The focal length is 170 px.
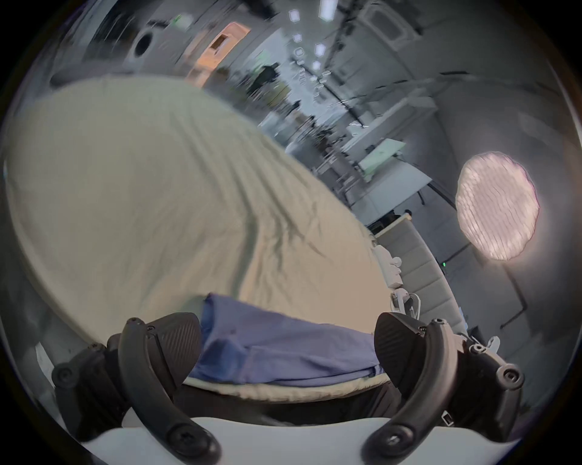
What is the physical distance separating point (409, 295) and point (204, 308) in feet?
3.622

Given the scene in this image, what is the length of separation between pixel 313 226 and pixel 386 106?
7676 mm

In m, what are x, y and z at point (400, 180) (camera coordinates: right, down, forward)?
(2.266, -1.099, 2.994)

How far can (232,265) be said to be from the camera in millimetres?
268

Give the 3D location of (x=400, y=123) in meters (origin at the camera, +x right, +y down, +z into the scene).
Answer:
(3.932, -3.954, 4.572)

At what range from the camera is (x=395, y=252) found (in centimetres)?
121.4

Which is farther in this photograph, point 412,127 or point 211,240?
point 412,127

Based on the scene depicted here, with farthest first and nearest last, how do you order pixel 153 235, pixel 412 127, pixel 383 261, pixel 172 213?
pixel 412 127 → pixel 383 261 → pixel 172 213 → pixel 153 235

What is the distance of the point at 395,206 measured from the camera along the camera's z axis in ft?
8.968

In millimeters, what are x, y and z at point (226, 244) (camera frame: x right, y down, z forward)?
(-112, 20, 283)

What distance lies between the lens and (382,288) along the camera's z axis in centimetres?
81.8

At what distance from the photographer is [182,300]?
179 millimetres

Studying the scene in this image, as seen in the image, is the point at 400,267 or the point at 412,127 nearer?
the point at 400,267

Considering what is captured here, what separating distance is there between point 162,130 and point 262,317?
489mm

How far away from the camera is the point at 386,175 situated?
3534 millimetres

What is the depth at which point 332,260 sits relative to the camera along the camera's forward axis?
0.546 metres

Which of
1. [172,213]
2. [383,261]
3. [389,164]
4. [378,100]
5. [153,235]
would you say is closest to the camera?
[153,235]

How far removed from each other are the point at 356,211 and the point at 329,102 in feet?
16.472

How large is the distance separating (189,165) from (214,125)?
331mm

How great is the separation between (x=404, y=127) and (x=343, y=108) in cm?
249.4

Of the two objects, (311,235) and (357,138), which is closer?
(311,235)

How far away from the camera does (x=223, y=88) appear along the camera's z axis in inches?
129.98

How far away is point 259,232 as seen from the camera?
36.4 cm
